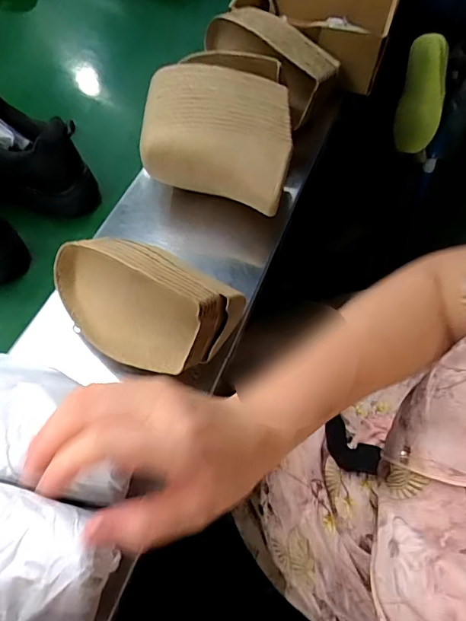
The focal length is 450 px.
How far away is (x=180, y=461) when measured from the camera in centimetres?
21.7

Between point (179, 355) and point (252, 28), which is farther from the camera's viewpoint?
point (252, 28)

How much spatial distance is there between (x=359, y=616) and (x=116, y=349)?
1.240 ft

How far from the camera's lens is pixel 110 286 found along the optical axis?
459 mm

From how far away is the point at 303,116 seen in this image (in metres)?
0.72

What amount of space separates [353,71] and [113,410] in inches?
28.14

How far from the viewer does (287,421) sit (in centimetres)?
33.0

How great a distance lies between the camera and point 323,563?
0.51 m

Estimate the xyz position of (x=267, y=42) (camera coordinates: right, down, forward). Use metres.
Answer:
(0.049, -0.378, 0.628)

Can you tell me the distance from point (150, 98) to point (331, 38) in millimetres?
308

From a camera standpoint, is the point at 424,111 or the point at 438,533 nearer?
the point at 438,533

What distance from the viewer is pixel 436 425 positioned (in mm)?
336

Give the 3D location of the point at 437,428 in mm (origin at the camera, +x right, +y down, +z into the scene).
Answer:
(153, 88, 334)

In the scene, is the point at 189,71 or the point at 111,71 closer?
the point at 189,71

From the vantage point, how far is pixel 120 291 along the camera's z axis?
0.46 metres

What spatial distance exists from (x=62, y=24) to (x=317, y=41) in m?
0.74

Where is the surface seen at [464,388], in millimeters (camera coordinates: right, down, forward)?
(161, 54, 310)

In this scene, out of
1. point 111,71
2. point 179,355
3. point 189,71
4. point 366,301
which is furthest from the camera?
point 111,71

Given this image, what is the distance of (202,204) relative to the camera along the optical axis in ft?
2.13

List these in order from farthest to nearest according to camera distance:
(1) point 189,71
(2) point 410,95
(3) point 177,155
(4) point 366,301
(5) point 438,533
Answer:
(2) point 410,95
(1) point 189,71
(3) point 177,155
(4) point 366,301
(5) point 438,533

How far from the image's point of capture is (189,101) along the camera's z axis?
0.57 meters

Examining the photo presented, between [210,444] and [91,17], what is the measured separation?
1.17m
